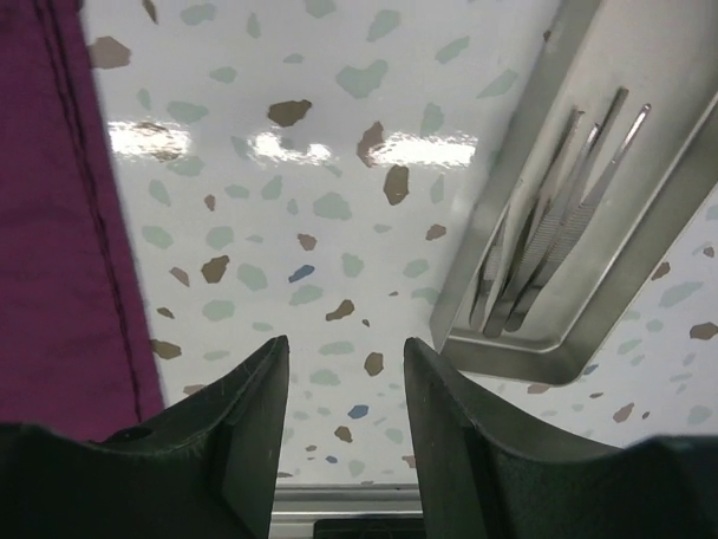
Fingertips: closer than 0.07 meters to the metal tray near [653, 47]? No
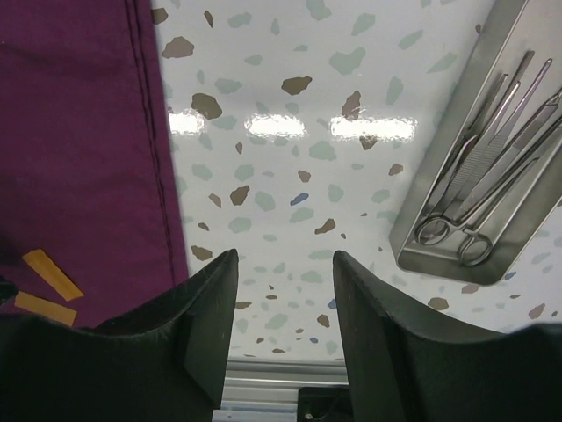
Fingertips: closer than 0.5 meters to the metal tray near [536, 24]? Yes
